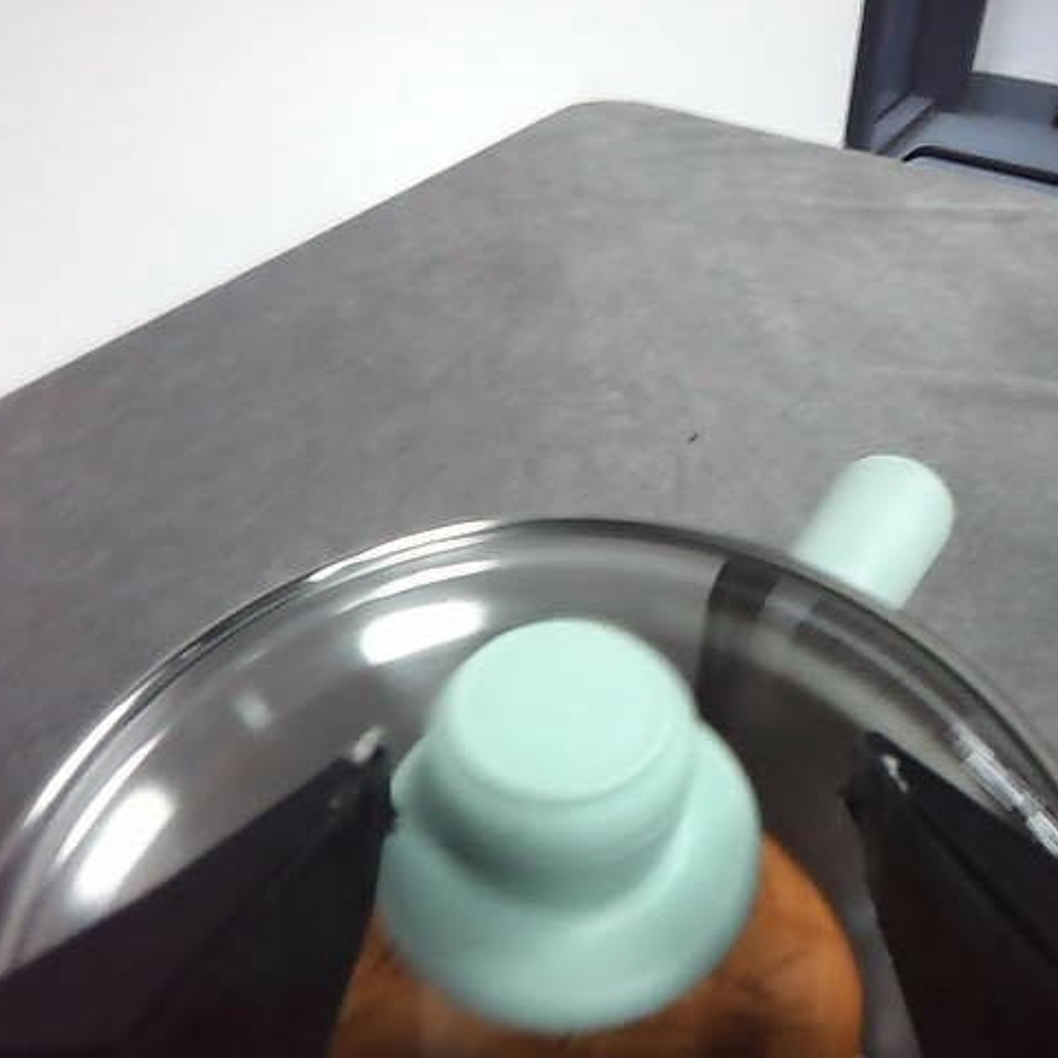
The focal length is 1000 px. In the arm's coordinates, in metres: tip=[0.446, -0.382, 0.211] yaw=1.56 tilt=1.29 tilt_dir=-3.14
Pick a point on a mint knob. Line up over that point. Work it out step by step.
Mint knob: pixel (567, 823)
Where the gripper would land: (630, 770)
Error right in the image: about -0.006 m
Error up in the image: about -0.014 m
Image right, in the arm's axes = (cos(yaw), sin(yaw)) = (cos(1.56), sin(1.56)) = (0.011, 1.000)
Image up, in the arm's axes = (-sin(yaw), cos(yaw)) = (-1.000, 0.011)
Move = error right * image right + error up * image up = -0.006 * (0.011, 1.000) + (-0.014) * (-1.000, 0.011) = (0.014, -0.006) m
Target = tip + move = (0.446, -0.382) + (0.014, -0.006) = (0.460, -0.388) m
Length of the move = sqrt(0.014^2 + (-0.006)^2) = 0.015 m
Lined up before moving (within 0.02 m)? 0.015 < 0.02, so yes
